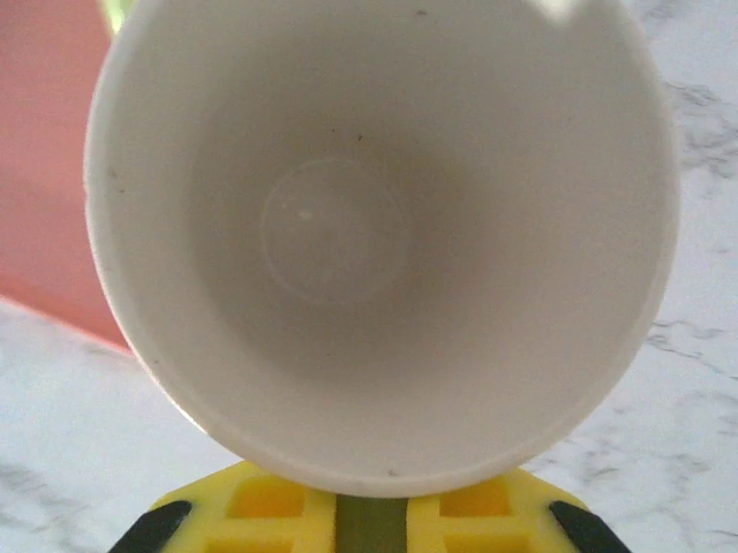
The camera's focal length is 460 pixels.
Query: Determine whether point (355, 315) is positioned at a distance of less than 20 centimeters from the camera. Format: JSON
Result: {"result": true}
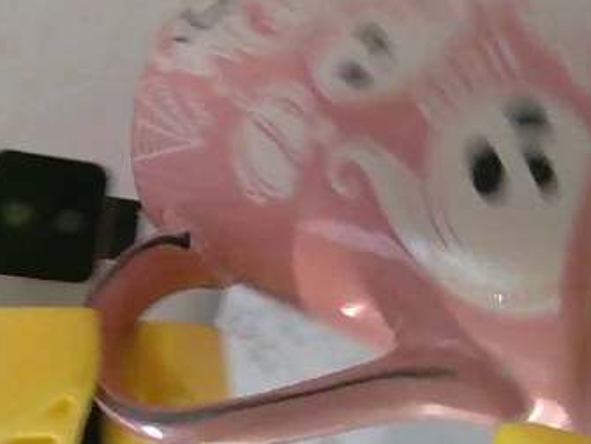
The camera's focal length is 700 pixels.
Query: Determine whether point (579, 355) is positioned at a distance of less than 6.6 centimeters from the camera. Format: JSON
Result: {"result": false}
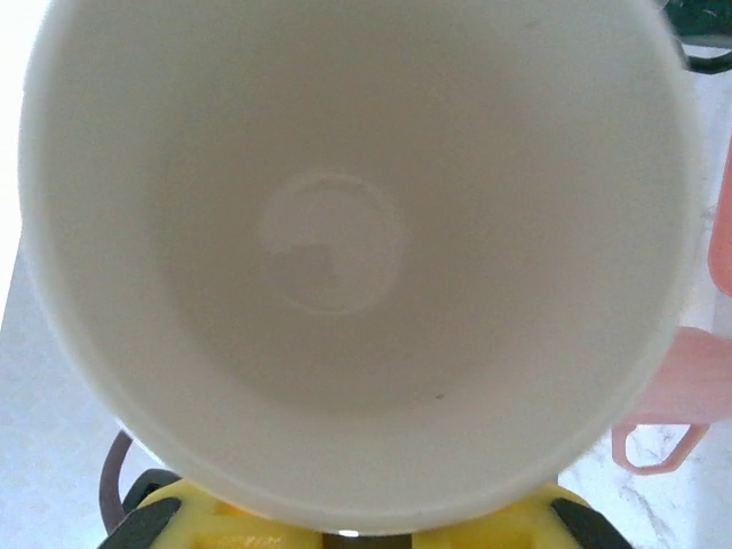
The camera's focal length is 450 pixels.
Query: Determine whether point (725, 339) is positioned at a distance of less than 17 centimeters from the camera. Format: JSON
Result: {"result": false}
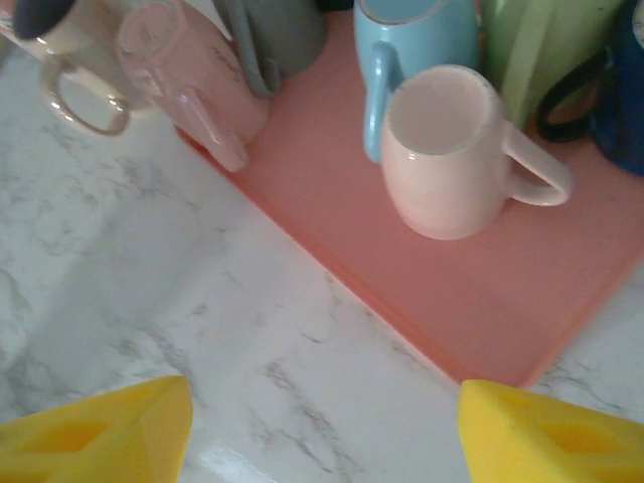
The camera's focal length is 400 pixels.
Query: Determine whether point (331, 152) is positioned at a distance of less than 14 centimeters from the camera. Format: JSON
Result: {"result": false}
